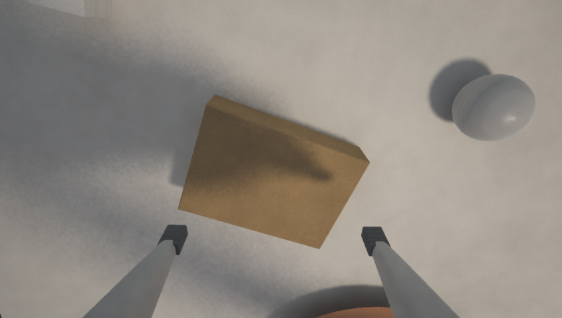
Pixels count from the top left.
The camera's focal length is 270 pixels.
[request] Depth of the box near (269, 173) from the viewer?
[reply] About 17.4 cm.
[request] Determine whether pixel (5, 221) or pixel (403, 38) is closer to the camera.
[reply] Pixel (403, 38) is closest.
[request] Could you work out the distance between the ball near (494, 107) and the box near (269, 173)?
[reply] Just about 13.1 cm.
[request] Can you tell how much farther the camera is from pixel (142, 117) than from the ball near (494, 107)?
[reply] Around 3.5 cm, I think.
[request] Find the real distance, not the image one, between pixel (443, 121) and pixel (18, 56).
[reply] Roughly 27.5 cm.
